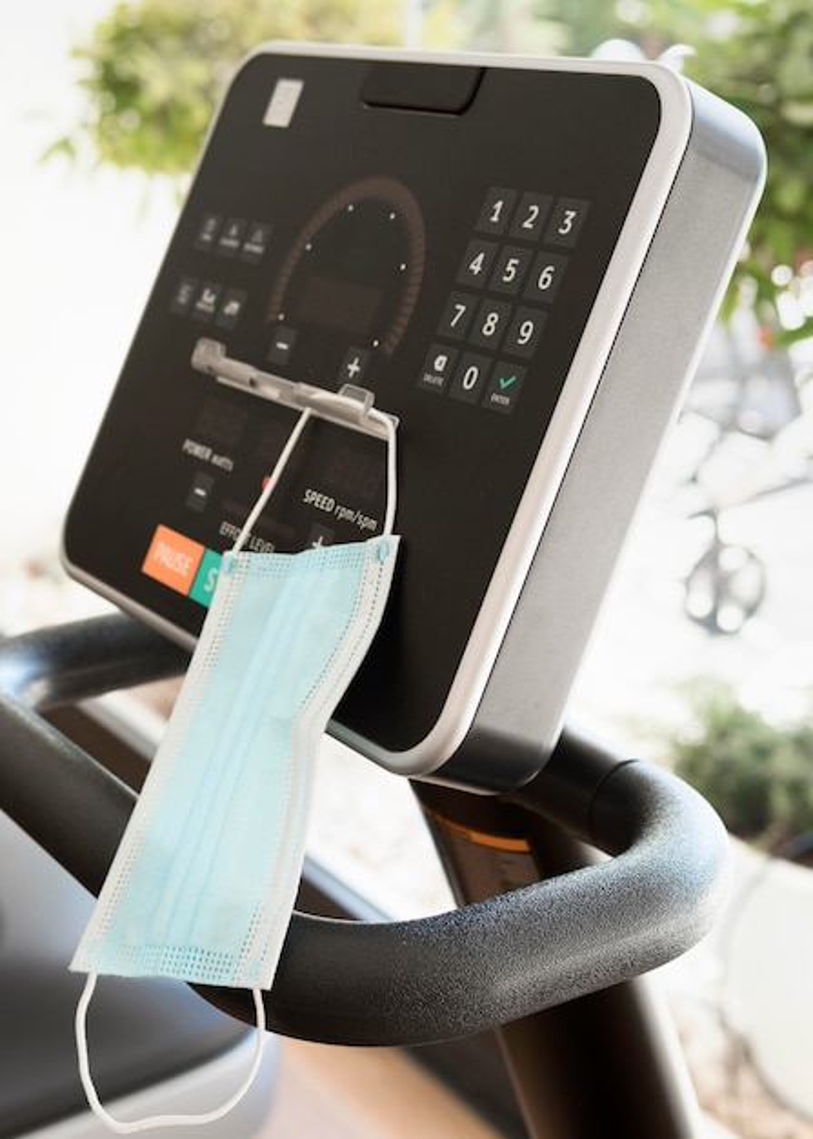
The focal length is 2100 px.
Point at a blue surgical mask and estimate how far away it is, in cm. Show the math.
Location: (235, 779)
Endpoints: (110, 1123), (306, 413)
Size in the image = √((306 − 110)² + (1123 − 413)²) = 737 px
Actual size ≈ 28.1 cm
Depth = focal length × actual size ÷ size in the image = 2100 × 28.1 ÷ 737 = 80.1 cm
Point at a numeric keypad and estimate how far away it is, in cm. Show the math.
Location: (502, 295)
Endpoints: (461, 399), (546, 193)
Size in the image = √((546 − 461)² + (399 − 193)²) = 223 px
Actual size ≈ 8.8 cm
Depth = focal length × actual size ÷ size in the image = 2100 × 8.8 ÷ 223 = 82.9 cm
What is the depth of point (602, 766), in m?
0.888
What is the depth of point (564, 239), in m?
0.813
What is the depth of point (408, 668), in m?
0.811
